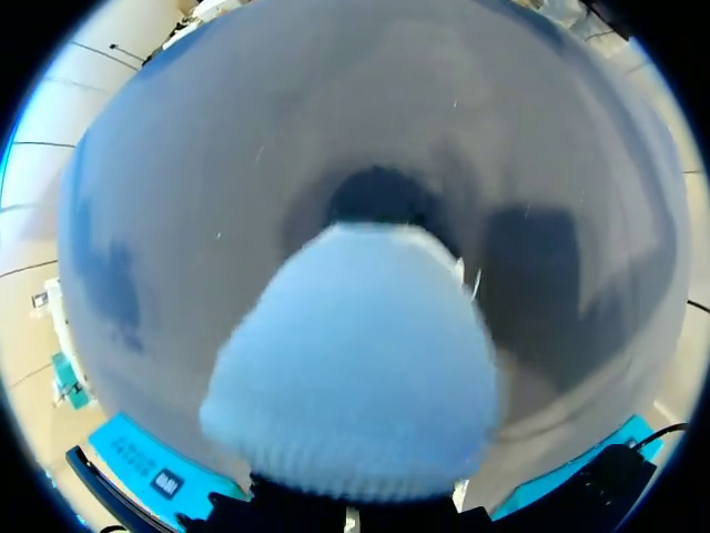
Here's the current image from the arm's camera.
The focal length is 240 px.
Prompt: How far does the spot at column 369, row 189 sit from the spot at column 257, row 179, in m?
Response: The real-world distance between the spot at column 257, row 179 and the spot at column 369, row 189 is approximately 0.073 m.

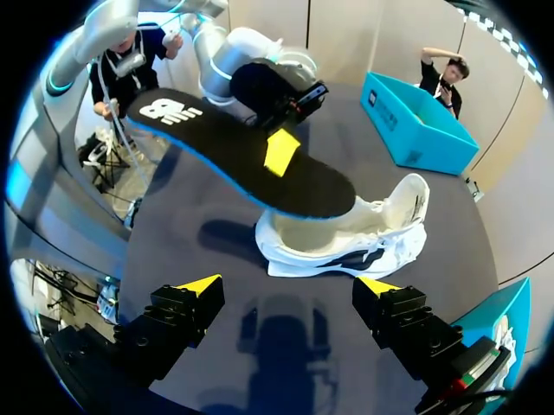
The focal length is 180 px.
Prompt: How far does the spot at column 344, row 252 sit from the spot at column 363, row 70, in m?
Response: The real-world distance between the spot at column 363, row 70 and the spot at column 344, row 252 is approximately 1.822 m.

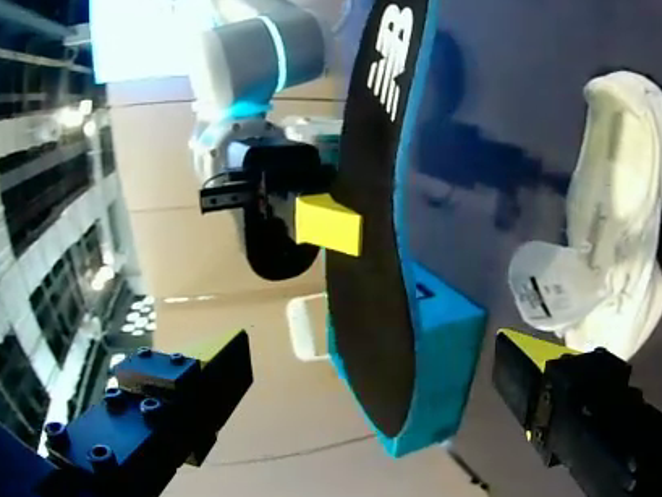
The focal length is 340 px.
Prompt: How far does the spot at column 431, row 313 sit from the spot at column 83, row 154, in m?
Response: The real-world distance between the spot at column 83, row 154 and the spot at column 431, row 313 is approximately 7.048 m.

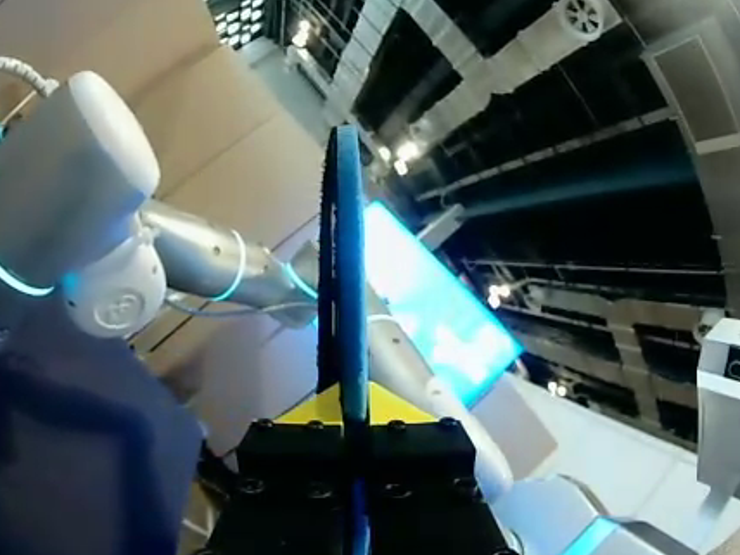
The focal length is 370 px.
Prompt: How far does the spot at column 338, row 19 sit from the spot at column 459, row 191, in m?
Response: The real-world distance between the spot at column 459, row 191 and the spot at column 338, row 19 is approximately 3.953 m.

